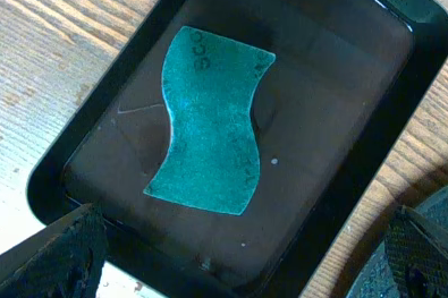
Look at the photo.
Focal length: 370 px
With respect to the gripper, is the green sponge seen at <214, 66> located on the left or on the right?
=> For the green sponge seen at <214, 66>, it's left.
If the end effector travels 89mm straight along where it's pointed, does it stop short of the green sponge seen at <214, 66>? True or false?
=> True.
